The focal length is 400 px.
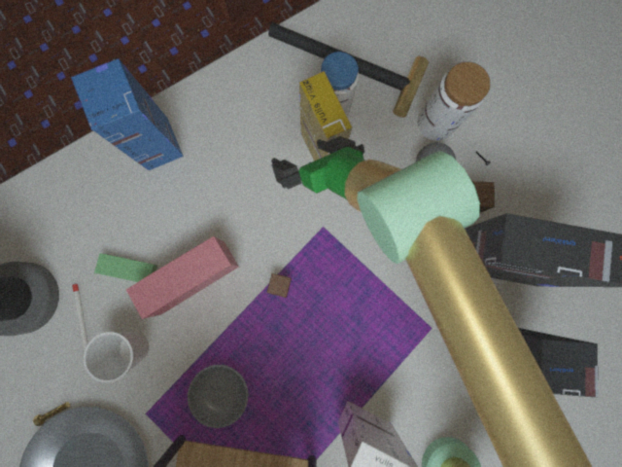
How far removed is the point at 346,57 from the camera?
1.976ft

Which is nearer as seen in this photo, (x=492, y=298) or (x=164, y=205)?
(x=492, y=298)

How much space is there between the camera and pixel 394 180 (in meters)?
0.314

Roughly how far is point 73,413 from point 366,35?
0.832 metres

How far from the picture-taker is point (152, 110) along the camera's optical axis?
0.612 meters

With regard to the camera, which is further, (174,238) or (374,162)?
(174,238)

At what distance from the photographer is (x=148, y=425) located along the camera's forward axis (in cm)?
66.0

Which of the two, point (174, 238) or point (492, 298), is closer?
point (492, 298)

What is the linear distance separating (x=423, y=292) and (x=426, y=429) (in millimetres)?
467

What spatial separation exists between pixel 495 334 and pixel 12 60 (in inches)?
82.93

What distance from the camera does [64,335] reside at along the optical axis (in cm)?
67.7

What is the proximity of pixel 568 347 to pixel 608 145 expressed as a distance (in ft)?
1.492

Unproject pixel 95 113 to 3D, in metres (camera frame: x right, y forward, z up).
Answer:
(-0.284, 0.526, 0.158)

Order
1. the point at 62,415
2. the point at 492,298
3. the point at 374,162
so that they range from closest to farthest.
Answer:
the point at 492,298, the point at 374,162, the point at 62,415

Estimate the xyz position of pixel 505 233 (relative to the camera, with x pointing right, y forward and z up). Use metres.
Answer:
(0.238, 0.488, 0.001)

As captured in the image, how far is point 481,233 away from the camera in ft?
1.822

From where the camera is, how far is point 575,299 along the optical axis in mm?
695

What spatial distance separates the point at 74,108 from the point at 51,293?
127.7cm

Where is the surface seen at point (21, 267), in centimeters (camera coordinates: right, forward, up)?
(-47.5, 65.6, -5.5)

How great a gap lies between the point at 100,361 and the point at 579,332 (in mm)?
792

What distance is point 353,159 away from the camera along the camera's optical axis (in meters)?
0.398

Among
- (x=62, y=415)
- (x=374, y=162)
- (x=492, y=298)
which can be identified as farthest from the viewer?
(x=62, y=415)

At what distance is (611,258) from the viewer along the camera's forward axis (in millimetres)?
486
